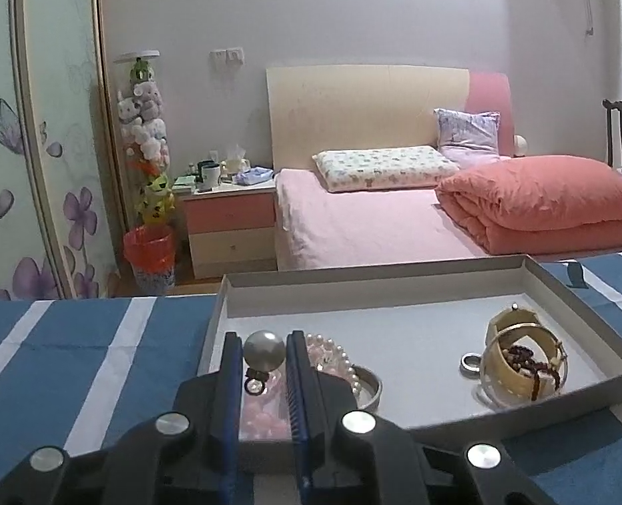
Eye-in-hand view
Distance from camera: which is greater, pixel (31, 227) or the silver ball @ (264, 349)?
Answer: I'd go with pixel (31, 227).
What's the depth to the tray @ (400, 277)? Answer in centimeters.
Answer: The depth is 39.9 cm.
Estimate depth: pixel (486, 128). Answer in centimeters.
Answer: Its depth is about 212.1 cm.
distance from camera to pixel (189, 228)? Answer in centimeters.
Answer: 192.9 cm from the camera.
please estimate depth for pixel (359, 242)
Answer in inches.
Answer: It's roughly 51.9 in from the lens.
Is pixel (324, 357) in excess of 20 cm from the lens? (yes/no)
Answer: yes
